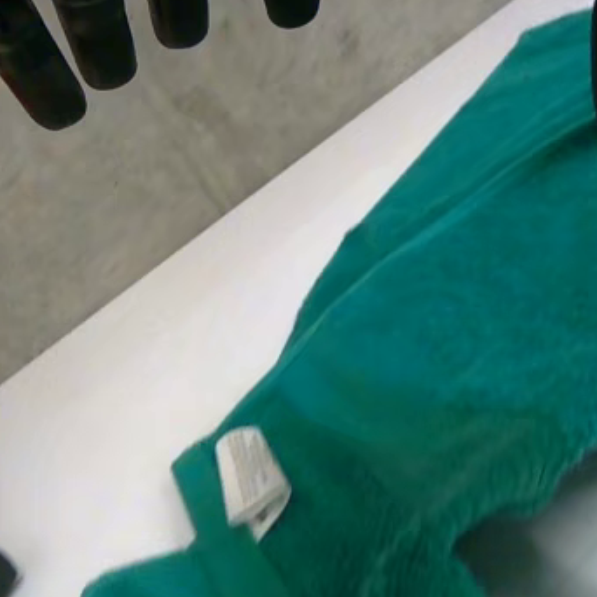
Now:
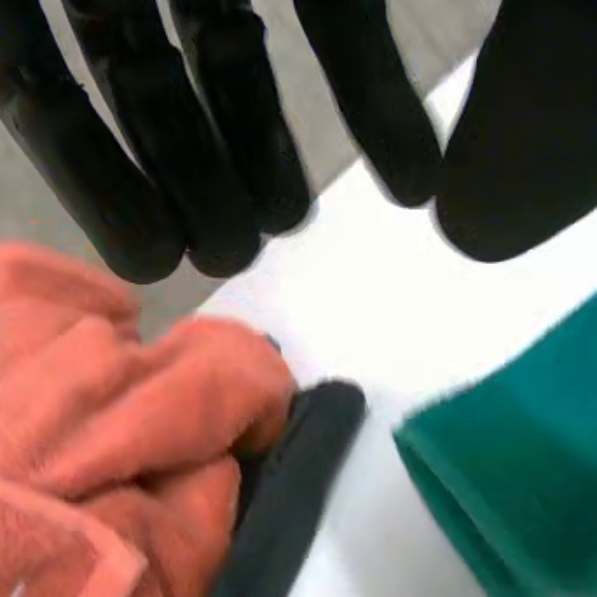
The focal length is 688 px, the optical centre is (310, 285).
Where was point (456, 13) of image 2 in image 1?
[231, 162]
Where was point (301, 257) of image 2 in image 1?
[36, 393]
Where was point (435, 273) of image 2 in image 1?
[135, 424]
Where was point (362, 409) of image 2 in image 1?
[7, 581]
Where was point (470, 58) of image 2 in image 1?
[242, 205]
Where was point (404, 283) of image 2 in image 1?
[106, 433]
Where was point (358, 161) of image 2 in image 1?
[122, 295]
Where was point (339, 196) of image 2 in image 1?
[92, 330]
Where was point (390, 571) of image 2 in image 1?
out of view
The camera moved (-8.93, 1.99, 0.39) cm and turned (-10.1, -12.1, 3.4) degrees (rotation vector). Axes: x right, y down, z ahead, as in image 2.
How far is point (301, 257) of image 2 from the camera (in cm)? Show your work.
Same point in image 1: (36, 393)
Lens distortion: small
With the camera's turn undone = (36, 393) rotated by (10.1, 12.1, -3.4) degrees = (199, 279)
Parallax in x = 199 - 301 = -102 px
Pixels from centre = 199 - 310 = -111 px
Depth = (focal length · move right - pixels from centre · move ahead) / parallax = (688 · (-8.93) - (-111) · 0.39) / (-102) = (-6143.84 - (-43.29)) / (-102) = -6100.55 / (-102) = 59.8 cm
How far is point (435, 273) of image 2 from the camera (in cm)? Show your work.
Same point in image 1: (135, 424)
Lens distortion: small
With the camera's turn undone = (135, 424) rotated by (10.1, 12.1, -3.4) degrees = (291, 304)
Parallax in x = 291 - 435 = -144 px
Pixels from centre = 291 - 310 = -19 px
Depth = (focal length · move right - pixels from centre · move ahead) / parallax = (688 · (-8.93) - (-19) · 0.39) / (-144) = (-6143.84 - (-7.41)) / (-144) = -6136.43 / (-144) = 42.6 cm
